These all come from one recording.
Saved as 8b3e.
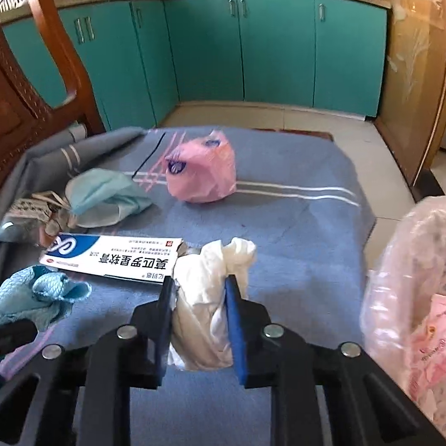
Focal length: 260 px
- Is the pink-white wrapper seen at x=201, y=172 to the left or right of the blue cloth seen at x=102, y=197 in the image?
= right
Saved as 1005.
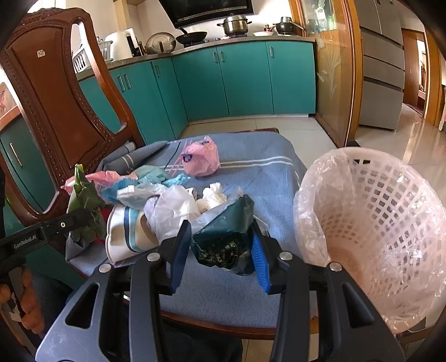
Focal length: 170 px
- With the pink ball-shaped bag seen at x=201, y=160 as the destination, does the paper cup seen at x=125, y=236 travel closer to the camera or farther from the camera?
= farther
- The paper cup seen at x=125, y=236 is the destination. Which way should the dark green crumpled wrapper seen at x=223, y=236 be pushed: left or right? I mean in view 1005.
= left
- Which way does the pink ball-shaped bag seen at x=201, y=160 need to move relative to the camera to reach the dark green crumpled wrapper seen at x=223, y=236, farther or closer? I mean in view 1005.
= closer
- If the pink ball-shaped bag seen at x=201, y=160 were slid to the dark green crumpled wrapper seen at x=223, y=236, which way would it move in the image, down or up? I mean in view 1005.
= down
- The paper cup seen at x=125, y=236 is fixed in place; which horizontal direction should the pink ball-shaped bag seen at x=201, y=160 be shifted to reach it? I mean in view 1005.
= left
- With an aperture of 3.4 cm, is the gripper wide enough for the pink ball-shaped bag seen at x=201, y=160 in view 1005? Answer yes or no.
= no
